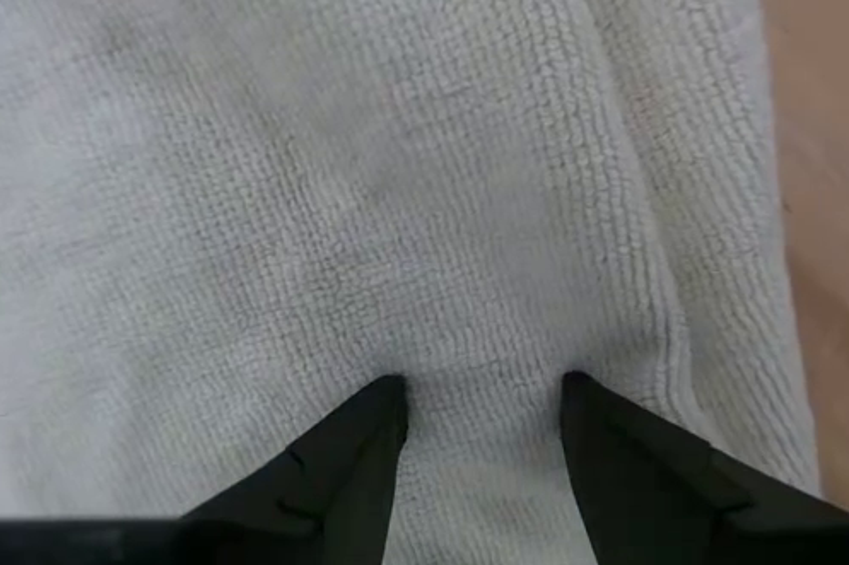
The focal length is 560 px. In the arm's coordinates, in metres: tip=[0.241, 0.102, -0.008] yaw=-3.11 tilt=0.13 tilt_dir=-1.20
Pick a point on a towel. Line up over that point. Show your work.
Towel: at (316, 203)
Going straight down, the gripper lands at: (487, 402)
Offset right in the picture ≈ -0.034 m
Offset up in the picture ≈ 0.038 m
Picture right, in the arm's axes = (cos(yaw), sin(yaw)) = (cos(-3.11), sin(-3.11)) = (-1.000, -0.032)
Picture up, in the arm's axes = (-sin(yaw), cos(yaw)) = (0.032, -1.000)
Move = offset right × picture right + offset up × picture up = -0.034 × (-1.000, -0.032) + 0.038 × (0.032, -1.000) = (0.035, -0.037) m
Target = tip + move = (0.241, 0.102) + (0.035, -0.037) = (0.276, 0.065) m
Distance to move = √(0.035² + (-0.037)²) = 0.051 m
Lined up before the move (within 0.02 m)? 0.051 ≥ 0.02, so no
